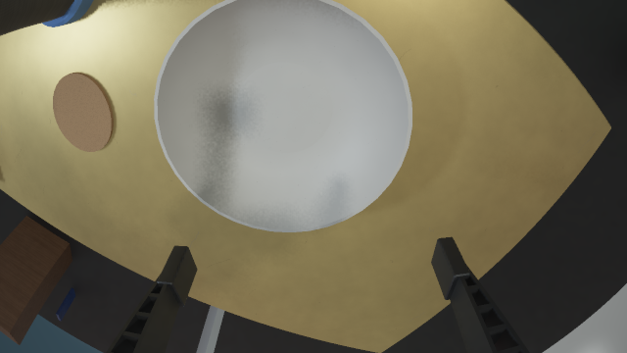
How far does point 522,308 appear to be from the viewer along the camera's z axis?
2028 mm

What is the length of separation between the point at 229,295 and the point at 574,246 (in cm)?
242.2

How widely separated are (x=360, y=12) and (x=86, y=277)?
2.89m

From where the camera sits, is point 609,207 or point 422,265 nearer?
point 422,265

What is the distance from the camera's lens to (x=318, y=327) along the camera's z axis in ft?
1.41

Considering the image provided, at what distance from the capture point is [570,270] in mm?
1783

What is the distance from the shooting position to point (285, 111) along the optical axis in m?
0.25

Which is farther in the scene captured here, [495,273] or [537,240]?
[495,273]

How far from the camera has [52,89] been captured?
0.24 metres

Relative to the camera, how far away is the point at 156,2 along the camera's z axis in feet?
0.66

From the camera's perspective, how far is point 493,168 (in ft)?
0.89

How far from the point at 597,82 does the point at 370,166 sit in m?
1.68

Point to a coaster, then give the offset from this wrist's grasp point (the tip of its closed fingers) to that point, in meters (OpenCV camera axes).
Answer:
[82,112], offset (-0.239, -0.100, 0.128)

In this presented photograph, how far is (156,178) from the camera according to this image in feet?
0.97

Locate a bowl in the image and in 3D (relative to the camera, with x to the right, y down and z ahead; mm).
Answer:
(283, 113), at (-25, -52, 249)

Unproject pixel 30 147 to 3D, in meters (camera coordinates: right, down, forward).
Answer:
(-0.371, -0.038, 0.279)

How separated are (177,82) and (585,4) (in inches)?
65.67

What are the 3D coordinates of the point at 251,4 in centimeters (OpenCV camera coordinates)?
(-4.0, -11.2, 17.4)

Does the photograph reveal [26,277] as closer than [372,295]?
No
